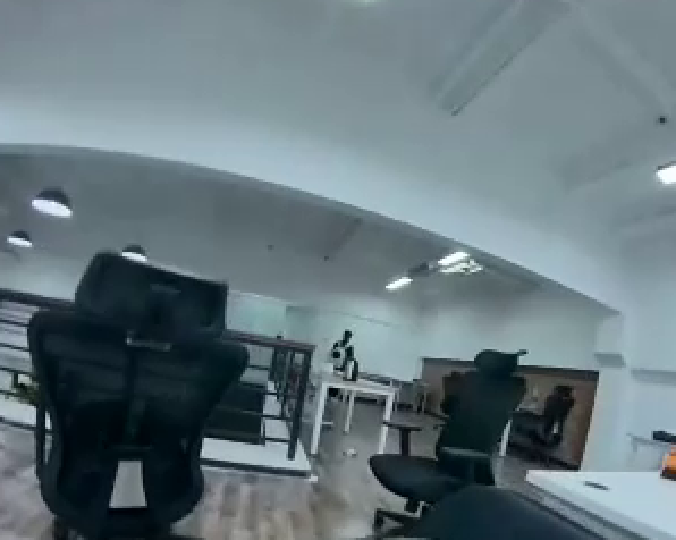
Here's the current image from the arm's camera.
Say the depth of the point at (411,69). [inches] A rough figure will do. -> 122 in
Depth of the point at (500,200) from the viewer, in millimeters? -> 3327 mm
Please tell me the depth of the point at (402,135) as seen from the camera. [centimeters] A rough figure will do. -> 318 cm
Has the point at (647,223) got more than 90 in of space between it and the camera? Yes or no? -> Yes
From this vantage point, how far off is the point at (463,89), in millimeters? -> 3019 mm
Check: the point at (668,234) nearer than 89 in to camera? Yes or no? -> No
